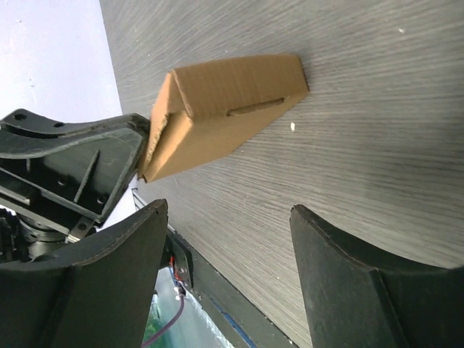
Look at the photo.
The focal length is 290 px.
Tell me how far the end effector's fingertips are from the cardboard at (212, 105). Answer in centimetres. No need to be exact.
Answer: 5 centimetres
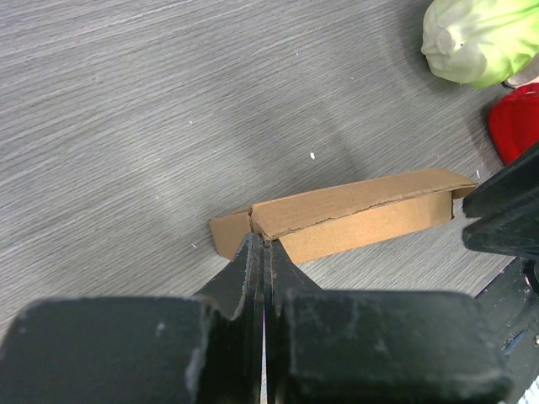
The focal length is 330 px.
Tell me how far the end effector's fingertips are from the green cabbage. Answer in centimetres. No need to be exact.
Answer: 24 centimetres
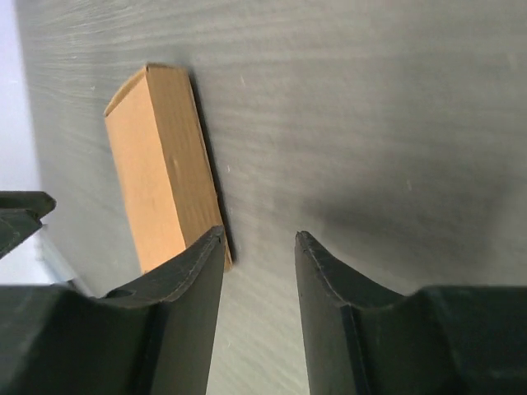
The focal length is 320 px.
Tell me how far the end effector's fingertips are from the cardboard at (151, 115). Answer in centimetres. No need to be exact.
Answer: 10 centimetres
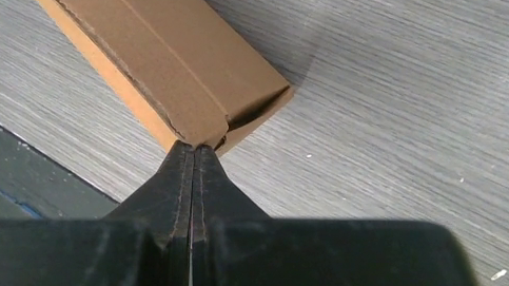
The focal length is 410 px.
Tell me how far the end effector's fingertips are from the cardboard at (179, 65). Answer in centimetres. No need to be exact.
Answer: 4 centimetres
